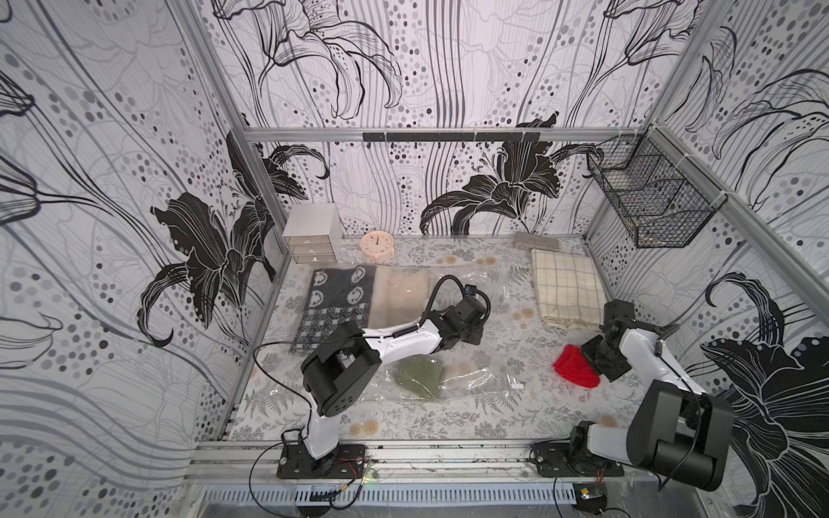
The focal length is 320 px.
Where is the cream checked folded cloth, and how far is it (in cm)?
(568, 285), 102.3 cm
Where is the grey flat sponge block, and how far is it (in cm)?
(523, 239), 118.0 cm
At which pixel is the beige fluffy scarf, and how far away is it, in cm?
(400, 295), 101.1 cm
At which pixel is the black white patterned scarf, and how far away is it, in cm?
(337, 297), 100.7 cm
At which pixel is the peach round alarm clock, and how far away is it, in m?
(377, 246), 1.170 m
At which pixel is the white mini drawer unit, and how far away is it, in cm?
(313, 233), 105.7 cm
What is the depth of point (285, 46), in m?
0.772
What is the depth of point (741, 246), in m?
0.677
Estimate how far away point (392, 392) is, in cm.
85.6
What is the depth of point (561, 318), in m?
0.973
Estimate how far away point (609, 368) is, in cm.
75.8
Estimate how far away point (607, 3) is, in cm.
72.0
